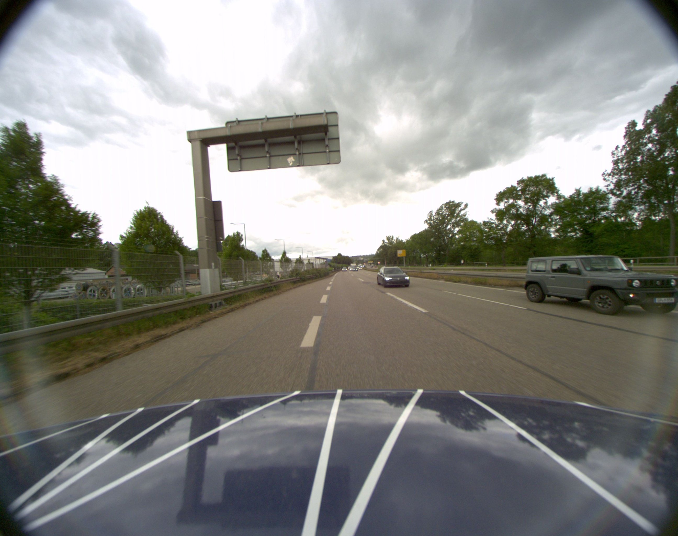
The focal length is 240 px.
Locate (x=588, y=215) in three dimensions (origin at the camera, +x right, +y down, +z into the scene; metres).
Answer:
(30.95, -6.85, 29.68)

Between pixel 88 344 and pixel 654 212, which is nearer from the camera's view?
pixel 88 344

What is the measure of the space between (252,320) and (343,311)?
3.21 metres

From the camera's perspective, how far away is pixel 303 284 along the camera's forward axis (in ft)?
72.6

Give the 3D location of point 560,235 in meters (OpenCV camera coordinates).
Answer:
(30.62, -4.89, 33.08)

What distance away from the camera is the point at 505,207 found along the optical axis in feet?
125

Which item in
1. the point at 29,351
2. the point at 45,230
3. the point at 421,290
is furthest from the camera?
the point at 421,290

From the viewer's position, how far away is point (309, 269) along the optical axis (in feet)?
98.2

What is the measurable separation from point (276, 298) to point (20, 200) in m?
9.35

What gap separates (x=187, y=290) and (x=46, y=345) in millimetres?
5059

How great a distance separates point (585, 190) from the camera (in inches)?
1234

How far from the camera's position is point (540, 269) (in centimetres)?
889

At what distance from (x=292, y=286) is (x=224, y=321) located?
459 inches

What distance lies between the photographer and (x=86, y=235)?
312 inches

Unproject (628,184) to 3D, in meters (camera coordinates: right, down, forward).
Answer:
(32.38, -9.64, 26.77)

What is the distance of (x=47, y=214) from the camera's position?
22.7ft

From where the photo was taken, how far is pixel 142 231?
576 inches

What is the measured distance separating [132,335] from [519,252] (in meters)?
59.1

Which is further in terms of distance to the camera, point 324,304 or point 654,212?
point 654,212

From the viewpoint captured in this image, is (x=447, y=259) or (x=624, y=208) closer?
(x=624, y=208)

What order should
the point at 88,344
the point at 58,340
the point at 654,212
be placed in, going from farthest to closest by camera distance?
1. the point at 654,212
2. the point at 88,344
3. the point at 58,340

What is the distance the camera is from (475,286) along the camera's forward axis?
1548 cm

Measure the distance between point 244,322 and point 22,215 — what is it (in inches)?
250
